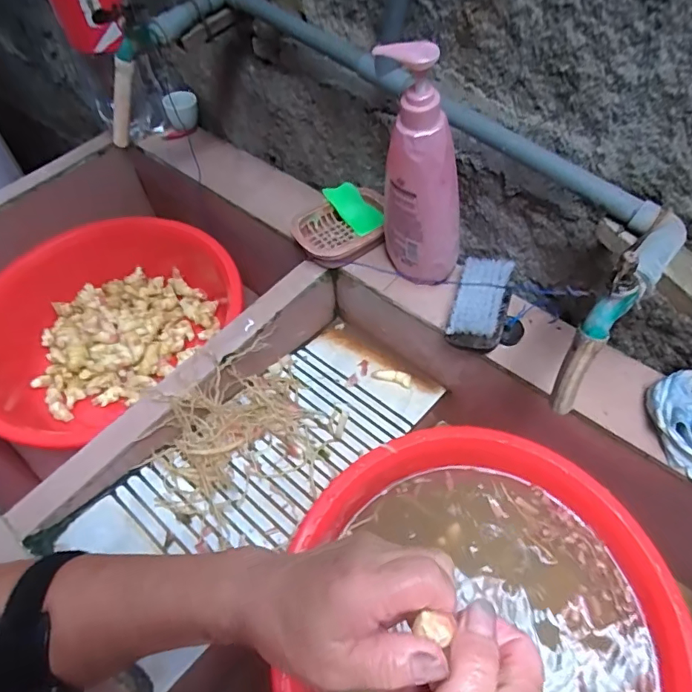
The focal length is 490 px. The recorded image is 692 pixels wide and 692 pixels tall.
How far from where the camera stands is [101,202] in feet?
2.846

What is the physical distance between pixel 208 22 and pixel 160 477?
566mm

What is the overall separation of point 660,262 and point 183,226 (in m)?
0.713

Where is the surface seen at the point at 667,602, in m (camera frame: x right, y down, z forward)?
(0.320, 0.256, 0.485)

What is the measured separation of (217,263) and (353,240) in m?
0.309

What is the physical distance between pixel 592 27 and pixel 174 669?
0.643 m

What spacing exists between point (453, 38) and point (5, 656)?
59.9cm

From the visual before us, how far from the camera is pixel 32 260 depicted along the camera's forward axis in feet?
2.718

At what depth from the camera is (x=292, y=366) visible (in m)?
0.671

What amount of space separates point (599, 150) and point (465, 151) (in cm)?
14.2

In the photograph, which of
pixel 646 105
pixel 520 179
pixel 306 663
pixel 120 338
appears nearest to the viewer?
pixel 306 663

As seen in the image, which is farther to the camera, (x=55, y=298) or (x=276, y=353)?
(x=55, y=298)

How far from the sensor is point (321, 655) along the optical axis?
229mm

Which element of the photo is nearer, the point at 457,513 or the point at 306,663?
the point at 306,663

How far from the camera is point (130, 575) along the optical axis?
286mm

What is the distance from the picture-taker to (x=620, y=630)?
490 millimetres

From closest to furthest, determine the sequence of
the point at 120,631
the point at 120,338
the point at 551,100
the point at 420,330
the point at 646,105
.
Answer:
the point at 120,631
the point at 646,105
the point at 551,100
the point at 420,330
the point at 120,338

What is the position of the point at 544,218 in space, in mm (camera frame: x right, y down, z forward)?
(215, -138, 528)

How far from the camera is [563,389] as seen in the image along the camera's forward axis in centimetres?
38.8

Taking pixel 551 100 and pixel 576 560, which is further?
pixel 576 560

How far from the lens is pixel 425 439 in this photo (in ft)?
1.833

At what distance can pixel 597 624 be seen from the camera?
49.6cm

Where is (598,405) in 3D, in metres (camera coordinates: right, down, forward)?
(0.268, 0.063, 0.519)
